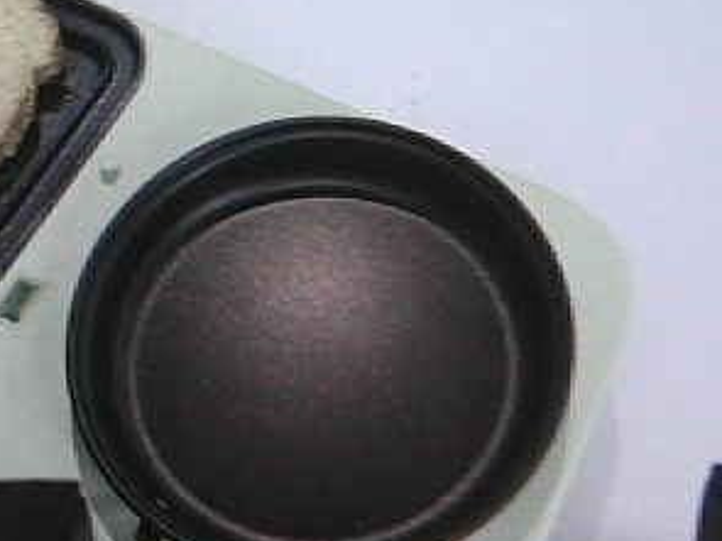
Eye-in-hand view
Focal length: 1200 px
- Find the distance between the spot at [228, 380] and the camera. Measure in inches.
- 15.8 in
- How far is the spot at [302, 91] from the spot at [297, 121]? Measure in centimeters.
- 3.3 cm
